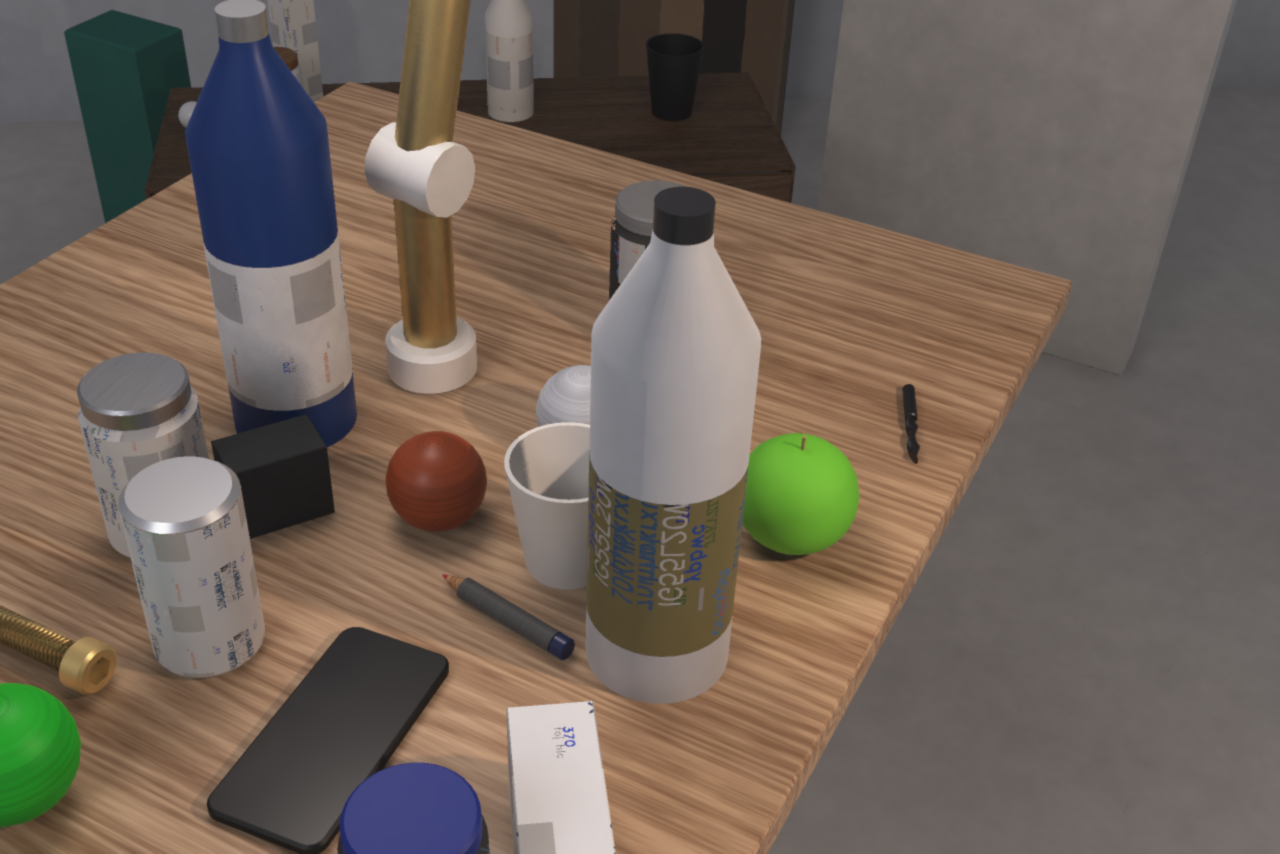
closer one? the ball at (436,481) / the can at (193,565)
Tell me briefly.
It's the can.
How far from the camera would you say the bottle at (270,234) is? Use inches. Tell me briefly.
36 in or so.
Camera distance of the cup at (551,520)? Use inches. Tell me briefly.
About 35 in from the camera.
